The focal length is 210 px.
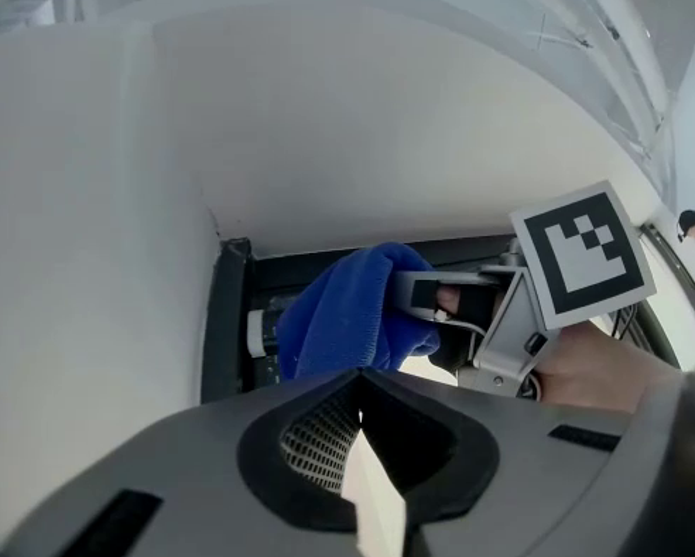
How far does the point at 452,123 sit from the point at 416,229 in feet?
0.605

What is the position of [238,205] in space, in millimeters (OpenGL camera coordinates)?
(-140, 91, -247)

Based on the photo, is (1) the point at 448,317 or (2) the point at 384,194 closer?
(1) the point at 448,317

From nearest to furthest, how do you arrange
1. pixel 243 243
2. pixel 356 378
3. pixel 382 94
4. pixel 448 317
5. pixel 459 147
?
pixel 356 378 < pixel 448 317 < pixel 382 94 < pixel 459 147 < pixel 243 243

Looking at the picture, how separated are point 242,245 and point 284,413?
27.4cm

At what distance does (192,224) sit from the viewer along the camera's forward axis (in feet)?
0.675

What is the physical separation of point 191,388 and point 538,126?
1.750ft

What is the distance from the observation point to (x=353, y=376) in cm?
9.8

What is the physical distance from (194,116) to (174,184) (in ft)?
0.223

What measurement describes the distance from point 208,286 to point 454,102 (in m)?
0.359

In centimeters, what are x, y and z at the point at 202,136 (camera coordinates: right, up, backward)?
(-14.8, 13.9, -16.6)

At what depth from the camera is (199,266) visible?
220mm

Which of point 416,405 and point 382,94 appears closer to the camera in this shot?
point 416,405

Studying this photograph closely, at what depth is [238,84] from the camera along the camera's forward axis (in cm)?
13.5

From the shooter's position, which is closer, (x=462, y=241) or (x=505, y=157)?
(x=505, y=157)

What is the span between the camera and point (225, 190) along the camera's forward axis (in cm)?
22.5

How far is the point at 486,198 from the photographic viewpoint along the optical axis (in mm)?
317

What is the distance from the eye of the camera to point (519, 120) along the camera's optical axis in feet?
0.636

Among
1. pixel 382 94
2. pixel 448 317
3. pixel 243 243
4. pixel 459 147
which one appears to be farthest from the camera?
pixel 243 243

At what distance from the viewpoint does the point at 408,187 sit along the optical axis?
0.901 feet

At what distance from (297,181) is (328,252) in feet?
0.458

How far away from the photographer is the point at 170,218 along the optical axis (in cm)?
16.1

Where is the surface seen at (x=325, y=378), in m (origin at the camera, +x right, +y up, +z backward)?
(-0.010, -0.047, -0.096)
